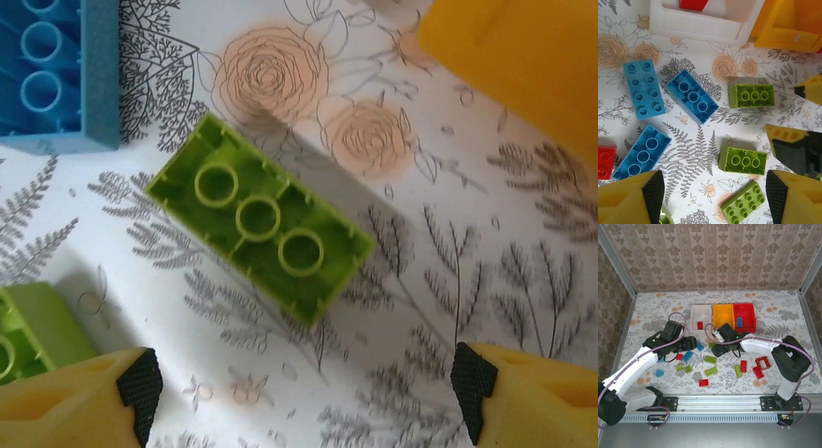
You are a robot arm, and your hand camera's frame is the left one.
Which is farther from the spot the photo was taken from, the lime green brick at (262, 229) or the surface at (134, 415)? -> the lime green brick at (262, 229)
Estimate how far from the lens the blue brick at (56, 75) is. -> 11.4 cm
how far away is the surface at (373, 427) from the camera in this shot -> 12.3 cm
